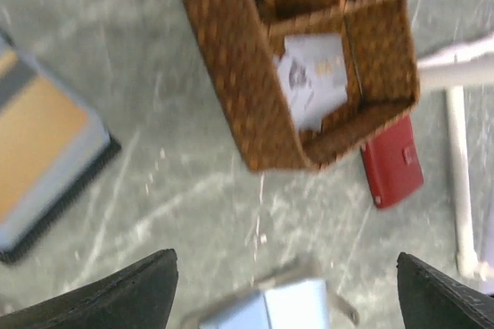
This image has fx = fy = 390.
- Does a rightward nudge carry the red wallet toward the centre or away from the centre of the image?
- Away from the centre
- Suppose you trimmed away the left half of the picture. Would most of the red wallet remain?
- Yes
